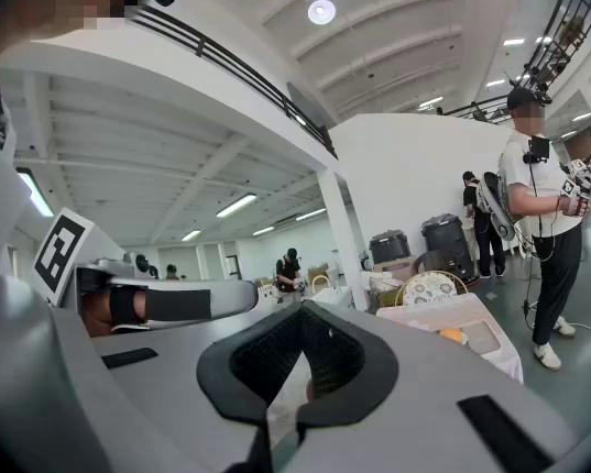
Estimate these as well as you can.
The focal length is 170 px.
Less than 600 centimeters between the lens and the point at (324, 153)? Yes.
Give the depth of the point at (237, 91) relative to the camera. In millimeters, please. About 1112 millimeters.
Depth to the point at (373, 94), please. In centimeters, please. About 450.4 centimeters.
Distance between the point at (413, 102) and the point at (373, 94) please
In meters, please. About 1.891 meters.
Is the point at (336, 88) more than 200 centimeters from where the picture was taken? Yes.
